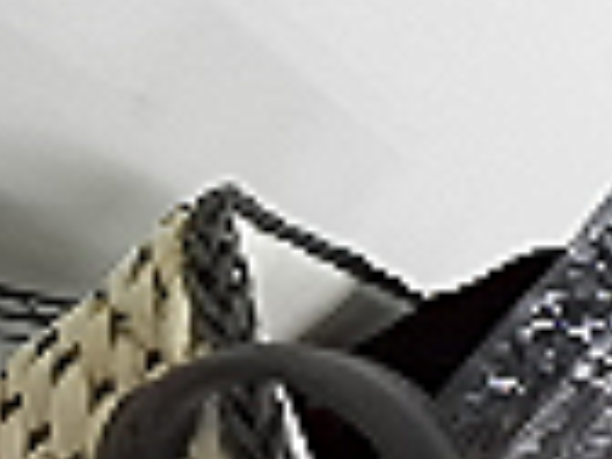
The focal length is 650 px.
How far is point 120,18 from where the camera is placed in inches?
15.69

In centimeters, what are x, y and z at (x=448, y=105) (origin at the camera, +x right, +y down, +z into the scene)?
(12.5, -10.8, 57.8)

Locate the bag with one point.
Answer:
(601, 353)

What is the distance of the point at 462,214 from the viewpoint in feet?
2.324

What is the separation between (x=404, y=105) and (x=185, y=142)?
190mm

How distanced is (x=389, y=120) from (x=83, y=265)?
28.1 centimetres

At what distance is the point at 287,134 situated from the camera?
52.5 centimetres

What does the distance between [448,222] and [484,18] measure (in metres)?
0.240

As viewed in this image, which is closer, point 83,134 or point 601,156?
point 83,134

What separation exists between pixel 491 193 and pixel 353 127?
0.225 m

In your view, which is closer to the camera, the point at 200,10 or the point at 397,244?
the point at 200,10

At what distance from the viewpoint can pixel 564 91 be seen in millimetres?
632

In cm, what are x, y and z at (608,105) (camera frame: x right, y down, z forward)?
(31.0, -12.7, 67.4)

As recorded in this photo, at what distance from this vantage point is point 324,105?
1.707ft

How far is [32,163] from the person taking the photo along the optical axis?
439mm

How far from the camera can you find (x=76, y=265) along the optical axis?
51.8 cm

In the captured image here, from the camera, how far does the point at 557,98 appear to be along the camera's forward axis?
633mm
